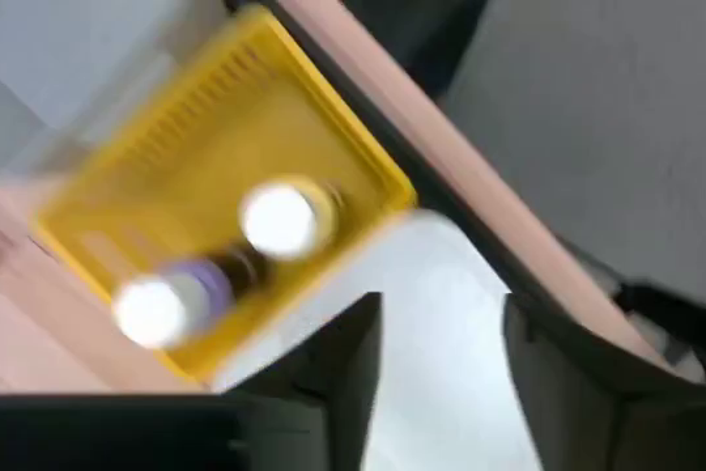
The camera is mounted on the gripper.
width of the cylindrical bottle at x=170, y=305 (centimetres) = 3.1
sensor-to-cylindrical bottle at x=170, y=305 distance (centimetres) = 16.3
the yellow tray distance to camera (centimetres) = 25.0
